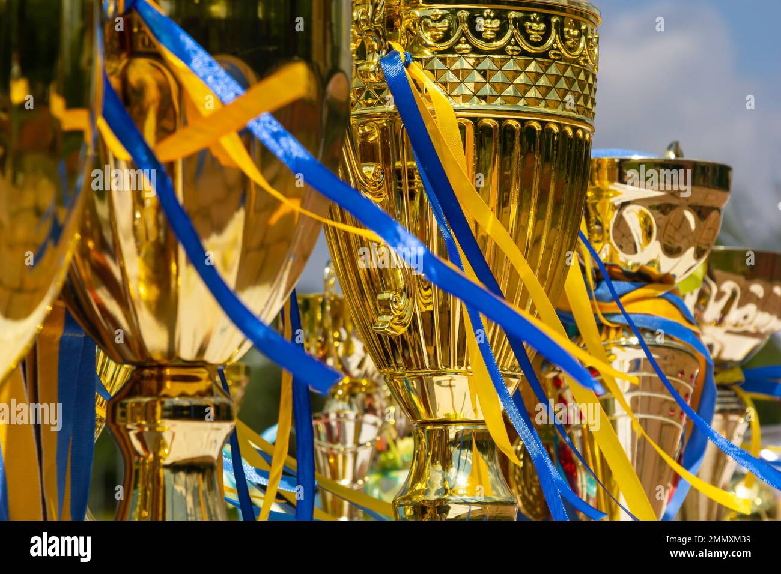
Depth comparison of the blurred background trophy at (652, 254) and the yellow ribbon at (528, 278): the farther is the blurred background trophy.
